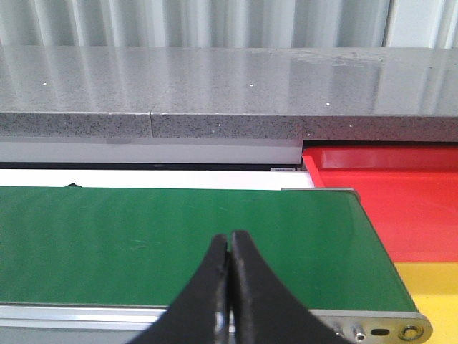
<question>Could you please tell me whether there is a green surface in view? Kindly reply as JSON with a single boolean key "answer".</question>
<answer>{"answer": true}</answer>
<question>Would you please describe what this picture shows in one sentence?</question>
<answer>The picture shows a flat green panel with a metallic edge, red and yellow areas to its right, a grey speckled slab behind them, and a dark, blurry pointed shape in front at the bottom.</answer>
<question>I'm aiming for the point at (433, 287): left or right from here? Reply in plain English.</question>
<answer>Right, judging by the image.</answer>
